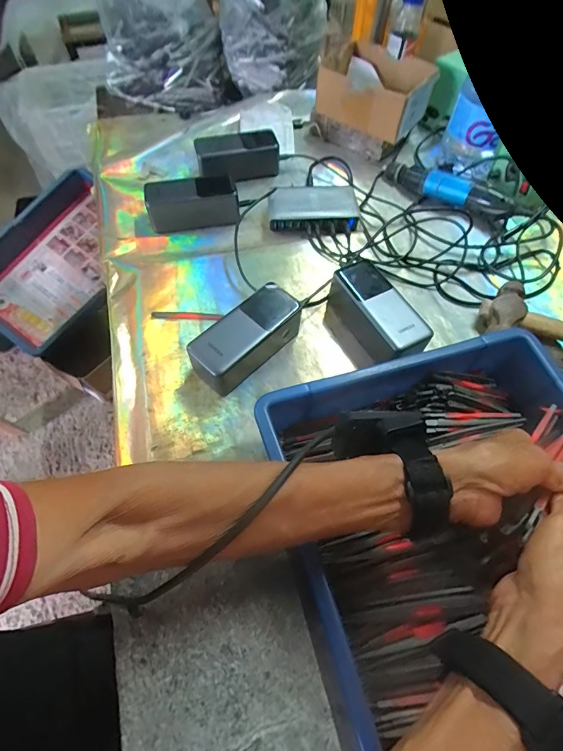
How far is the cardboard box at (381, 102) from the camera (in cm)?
61.8
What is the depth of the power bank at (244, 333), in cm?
42.8
